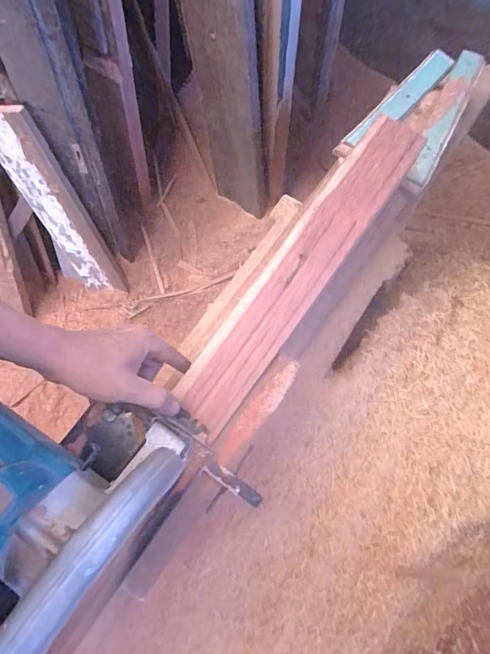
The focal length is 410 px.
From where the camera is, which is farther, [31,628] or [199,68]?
[199,68]

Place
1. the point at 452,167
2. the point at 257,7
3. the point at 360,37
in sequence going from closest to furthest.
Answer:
1. the point at 257,7
2. the point at 360,37
3. the point at 452,167

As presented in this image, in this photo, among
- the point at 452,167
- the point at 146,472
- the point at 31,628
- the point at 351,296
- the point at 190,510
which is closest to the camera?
the point at 31,628

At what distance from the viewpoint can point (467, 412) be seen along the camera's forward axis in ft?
2.03

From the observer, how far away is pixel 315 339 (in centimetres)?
59.3

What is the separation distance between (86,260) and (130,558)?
0.96m

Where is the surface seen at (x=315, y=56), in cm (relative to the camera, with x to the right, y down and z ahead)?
(18.6, -71.2, 108.3)

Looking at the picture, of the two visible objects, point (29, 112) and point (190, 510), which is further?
point (29, 112)

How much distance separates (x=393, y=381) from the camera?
64.2 centimetres

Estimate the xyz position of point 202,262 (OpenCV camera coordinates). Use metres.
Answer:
(-0.136, -0.205, 1.311)

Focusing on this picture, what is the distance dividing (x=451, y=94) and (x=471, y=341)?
0.40 m

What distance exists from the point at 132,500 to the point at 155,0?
1121 mm

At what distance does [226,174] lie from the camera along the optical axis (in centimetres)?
117.4

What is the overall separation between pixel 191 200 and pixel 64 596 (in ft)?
3.95

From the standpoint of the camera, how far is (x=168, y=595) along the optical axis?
0.51 meters

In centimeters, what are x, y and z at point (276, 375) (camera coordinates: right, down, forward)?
(3.4, 5.2, 44.2)

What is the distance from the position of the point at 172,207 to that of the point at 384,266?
0.85 m

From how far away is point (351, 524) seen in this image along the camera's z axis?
0.58m

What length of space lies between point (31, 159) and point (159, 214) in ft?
1.54

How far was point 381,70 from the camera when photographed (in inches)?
46.99

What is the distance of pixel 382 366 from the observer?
0.65 meters

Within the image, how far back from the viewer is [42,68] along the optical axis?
761 millimetres

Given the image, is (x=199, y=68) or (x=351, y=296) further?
(x=199, y=68)
